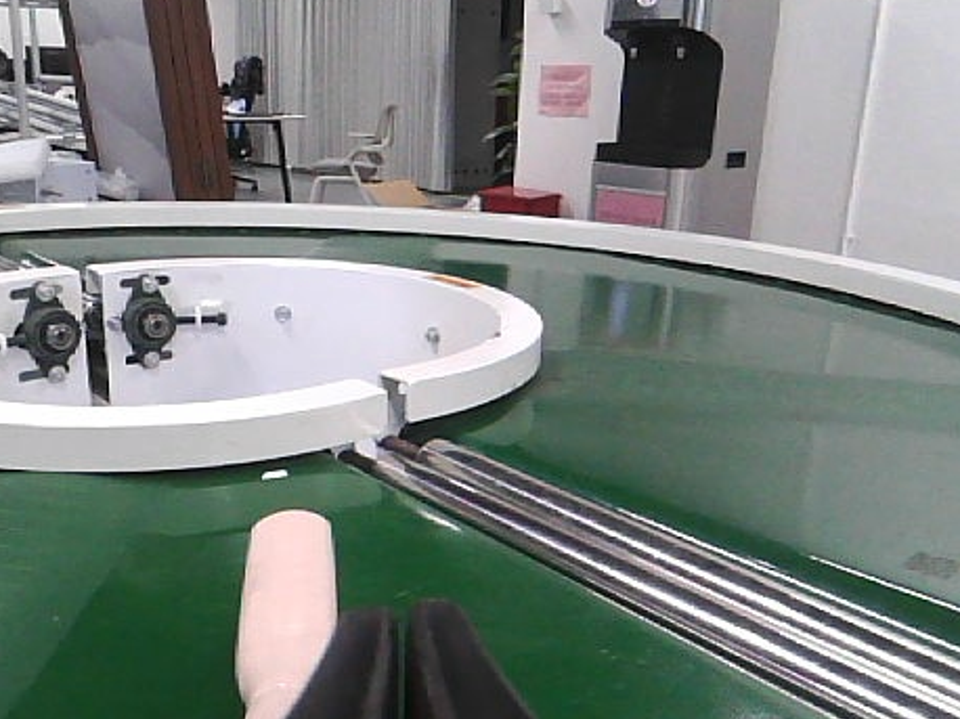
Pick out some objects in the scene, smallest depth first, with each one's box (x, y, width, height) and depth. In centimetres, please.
- black metal valve: [8, 281, 74, 101]; 107.6 cm
- black metal valve: [122, 281, 56, 84]; 115.5 cm

